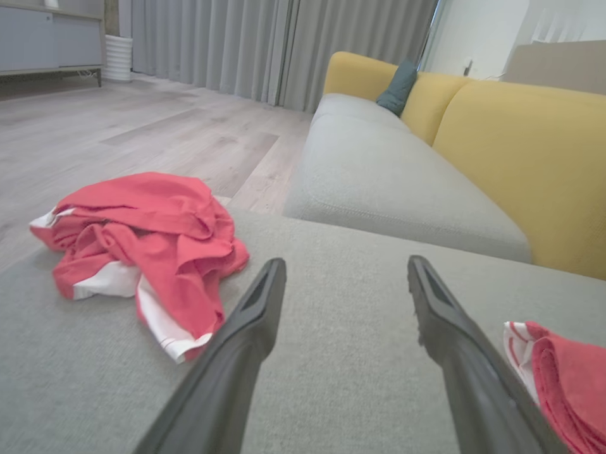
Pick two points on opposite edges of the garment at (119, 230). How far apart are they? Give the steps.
Actual size ≈ 15.9 cm
Edges: (63, 198), (217, 287)
Size in pixels = sqrt((217 - 63)^2 + (287 - 198)^2) = 178 px
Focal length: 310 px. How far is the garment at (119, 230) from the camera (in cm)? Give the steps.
Distance = focal length * actual size / size in pixels = 310 * 15.9 / 178 = 27.7 cm
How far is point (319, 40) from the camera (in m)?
3.212
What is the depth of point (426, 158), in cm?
107.3
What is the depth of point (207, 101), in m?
2.780
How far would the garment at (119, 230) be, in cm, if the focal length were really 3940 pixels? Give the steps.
Distance = focal length * actual size / size in pixels = 3940 * 15.9 / 178 = 351.9 cm
